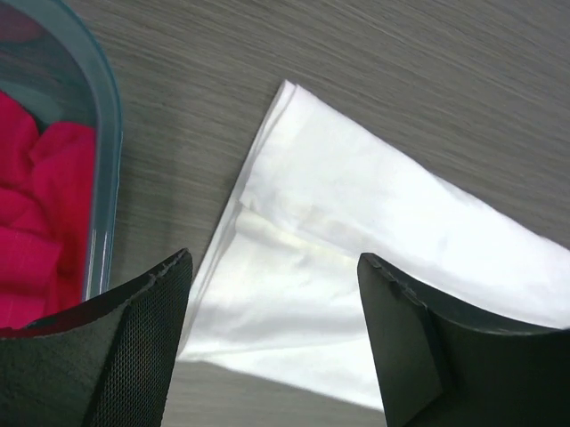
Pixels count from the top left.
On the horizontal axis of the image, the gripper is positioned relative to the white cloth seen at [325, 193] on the left.
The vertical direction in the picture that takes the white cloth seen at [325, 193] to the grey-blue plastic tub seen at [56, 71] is up.
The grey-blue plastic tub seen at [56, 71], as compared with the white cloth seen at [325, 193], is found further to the left in the image.
